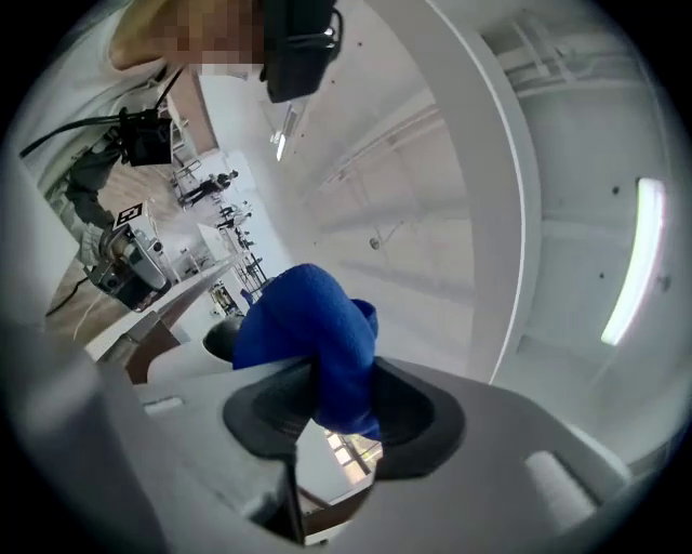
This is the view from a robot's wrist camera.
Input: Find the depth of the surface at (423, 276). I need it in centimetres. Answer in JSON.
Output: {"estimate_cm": 286.8}
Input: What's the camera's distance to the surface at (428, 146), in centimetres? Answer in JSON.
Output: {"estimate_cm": 159.6}
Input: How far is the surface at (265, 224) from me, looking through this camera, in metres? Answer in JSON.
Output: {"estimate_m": 5.983}
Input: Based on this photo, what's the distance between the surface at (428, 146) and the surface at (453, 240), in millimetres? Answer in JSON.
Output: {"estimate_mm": 1314}
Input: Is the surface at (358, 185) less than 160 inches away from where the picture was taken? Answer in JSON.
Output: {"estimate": true}
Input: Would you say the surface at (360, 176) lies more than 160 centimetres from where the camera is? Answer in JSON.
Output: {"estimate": true}
